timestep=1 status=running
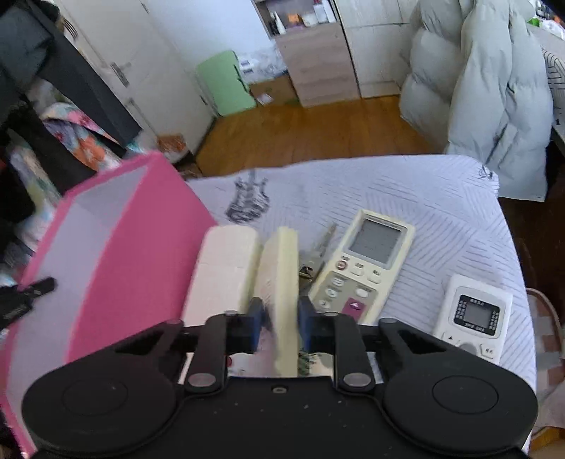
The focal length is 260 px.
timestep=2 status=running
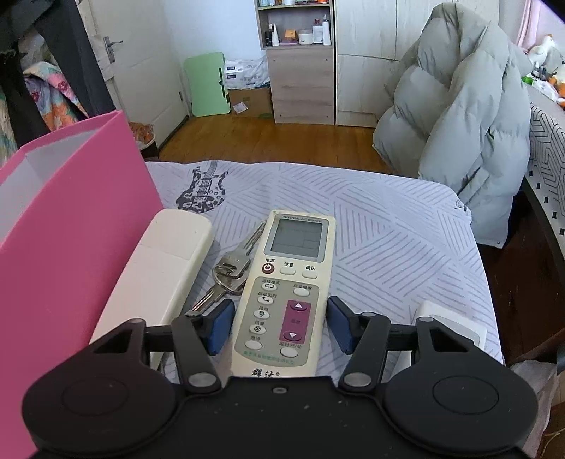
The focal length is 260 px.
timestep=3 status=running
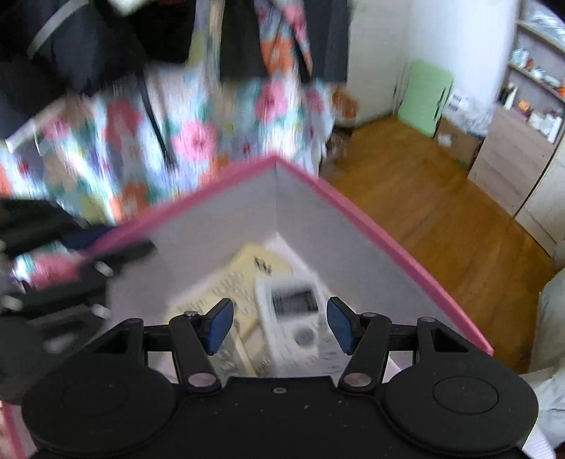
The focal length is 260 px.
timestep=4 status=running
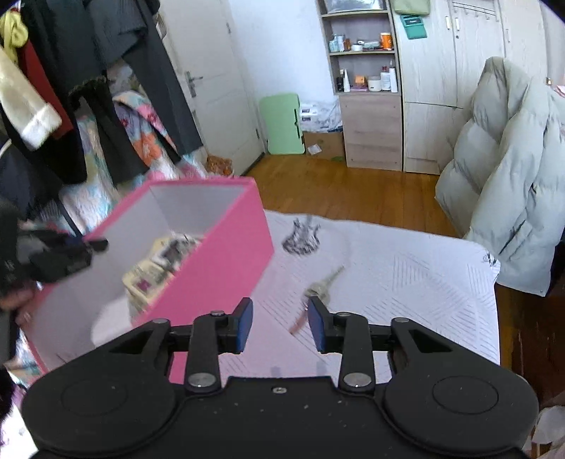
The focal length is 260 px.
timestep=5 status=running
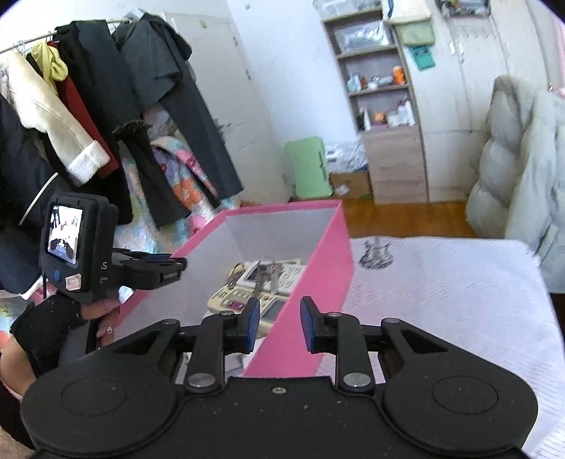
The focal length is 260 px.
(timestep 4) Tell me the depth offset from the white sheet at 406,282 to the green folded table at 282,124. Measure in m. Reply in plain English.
Around 1.976 meters deeper.
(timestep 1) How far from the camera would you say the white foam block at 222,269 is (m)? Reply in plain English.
The depth is 0.201 meters.
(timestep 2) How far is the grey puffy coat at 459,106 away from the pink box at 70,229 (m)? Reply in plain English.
0.623 meters
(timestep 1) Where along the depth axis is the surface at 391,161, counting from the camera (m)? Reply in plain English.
It's 0.243 meters away.
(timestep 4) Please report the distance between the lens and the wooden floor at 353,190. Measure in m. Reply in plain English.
Roughly 1.729 meters from the viewpoint.
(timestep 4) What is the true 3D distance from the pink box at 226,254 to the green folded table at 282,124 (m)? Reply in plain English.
I'd say 2.293 meters.
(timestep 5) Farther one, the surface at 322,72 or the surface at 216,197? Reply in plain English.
The surface at 322,72, by depth.
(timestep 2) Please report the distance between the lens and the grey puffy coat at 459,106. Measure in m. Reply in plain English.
0.386 meters, roughly.
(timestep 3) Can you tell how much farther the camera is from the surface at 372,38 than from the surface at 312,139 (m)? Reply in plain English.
The surface at 372,38 is farther by 0.186 meters.
